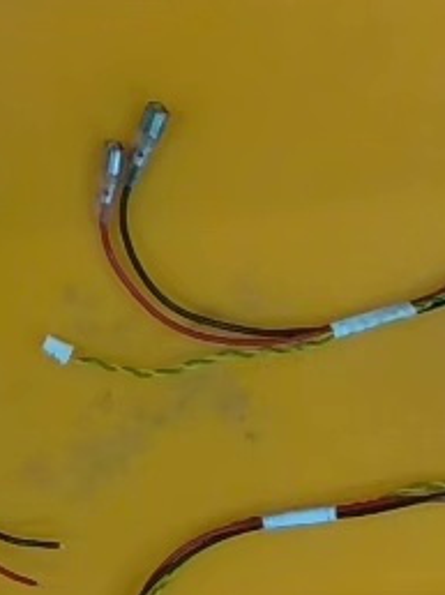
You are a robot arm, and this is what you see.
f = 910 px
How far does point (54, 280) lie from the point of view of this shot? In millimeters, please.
Around 251 millimeters
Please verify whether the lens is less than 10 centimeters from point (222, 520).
No
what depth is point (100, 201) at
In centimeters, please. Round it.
Around 24 centimeters
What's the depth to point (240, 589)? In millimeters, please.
Around 305 millimeters
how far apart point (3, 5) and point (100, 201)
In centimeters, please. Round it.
Around 6 centimeters
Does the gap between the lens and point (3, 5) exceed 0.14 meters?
Yes
